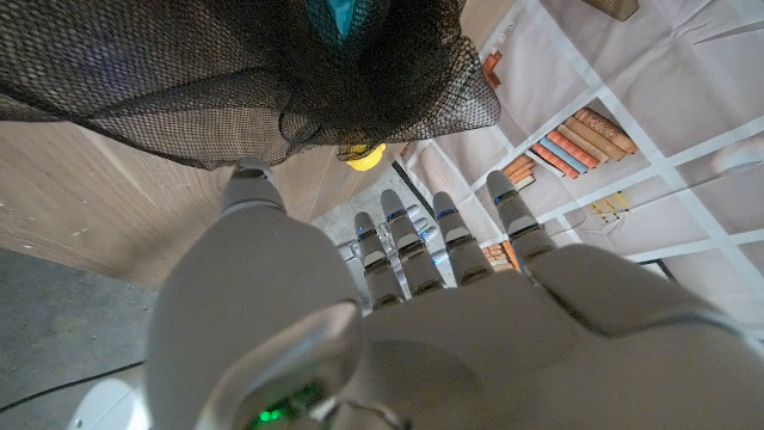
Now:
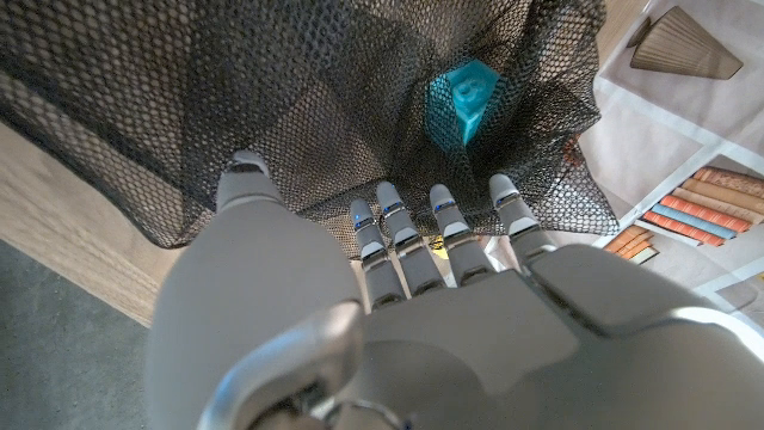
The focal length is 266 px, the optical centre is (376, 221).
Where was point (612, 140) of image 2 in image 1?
[526, 67]
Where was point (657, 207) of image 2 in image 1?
[543, 140]
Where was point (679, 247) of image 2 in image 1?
[550, 177]
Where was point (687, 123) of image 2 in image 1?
[583, 61]
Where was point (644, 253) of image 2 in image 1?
[525, 180]
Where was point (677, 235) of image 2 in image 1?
[551, 167]
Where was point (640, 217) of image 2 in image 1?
[530, 148]
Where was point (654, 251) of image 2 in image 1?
[533, 178]
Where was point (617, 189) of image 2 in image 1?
[519, 119]
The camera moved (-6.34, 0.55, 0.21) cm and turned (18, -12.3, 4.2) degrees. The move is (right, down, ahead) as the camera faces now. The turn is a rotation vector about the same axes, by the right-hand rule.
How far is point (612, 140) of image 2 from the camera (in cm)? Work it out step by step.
In image 1: (526, 67)
Lens distortion: small, but non-square pixels can throw off triangulation
Depth by eye ≈ 50.6 cm
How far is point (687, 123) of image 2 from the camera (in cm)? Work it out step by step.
In image 1: (583, 61)
Lens distortion: small, but non-square pixels can throw off triangulation
Depth by eye ≈ 42.1 cm
